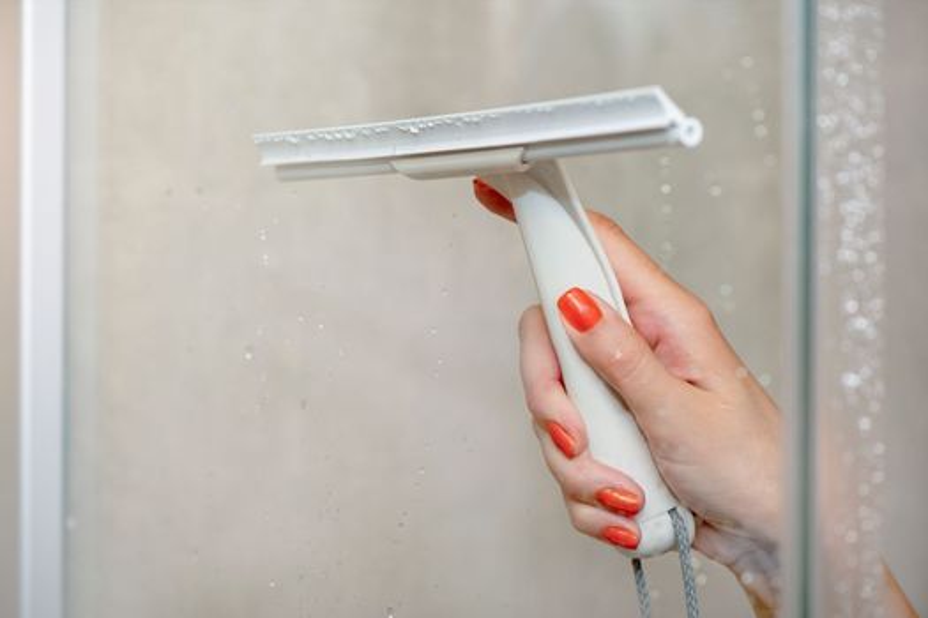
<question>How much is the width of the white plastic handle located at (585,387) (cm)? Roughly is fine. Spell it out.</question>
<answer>three centimetres</answer>
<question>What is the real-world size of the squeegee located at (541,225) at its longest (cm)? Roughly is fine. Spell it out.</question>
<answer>eighteen centimetres</answer>
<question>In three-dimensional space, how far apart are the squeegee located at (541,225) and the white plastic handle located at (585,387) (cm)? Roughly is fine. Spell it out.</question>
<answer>seven centimetres</answer>
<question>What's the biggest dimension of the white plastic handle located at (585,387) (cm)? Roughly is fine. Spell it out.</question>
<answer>sixteen centimetres</answer>
